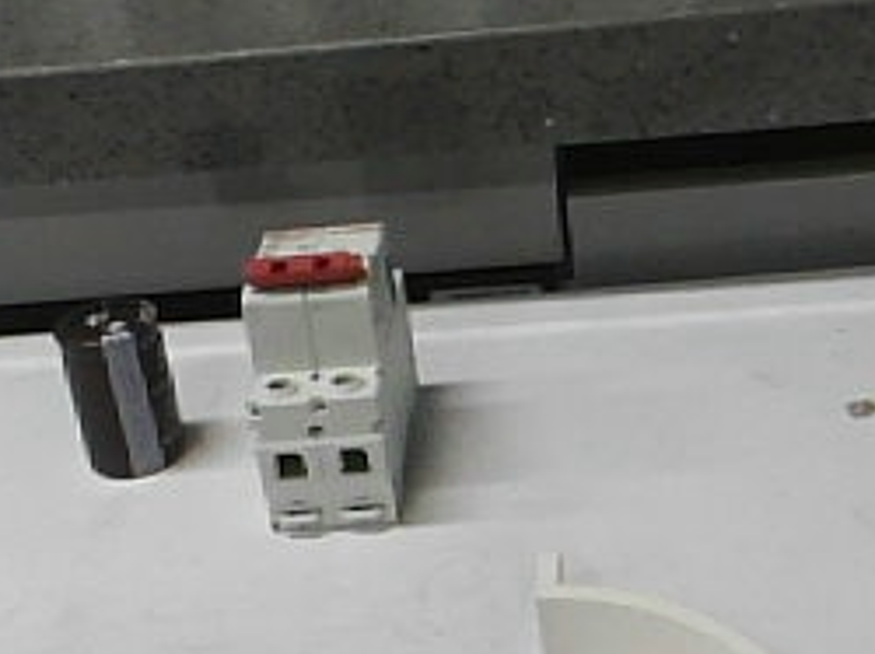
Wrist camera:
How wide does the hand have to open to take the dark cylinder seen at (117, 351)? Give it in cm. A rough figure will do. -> ~3 cm
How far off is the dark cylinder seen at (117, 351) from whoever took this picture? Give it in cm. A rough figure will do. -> ~49 cm
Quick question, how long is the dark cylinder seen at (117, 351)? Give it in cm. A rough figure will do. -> ~5 cm
